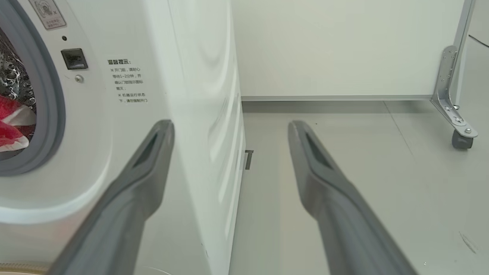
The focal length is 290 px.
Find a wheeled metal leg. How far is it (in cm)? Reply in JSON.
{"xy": [464, 134], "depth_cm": 74.1}
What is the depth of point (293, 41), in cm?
85.5
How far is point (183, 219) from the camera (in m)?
0.378
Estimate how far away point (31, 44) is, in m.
0.291
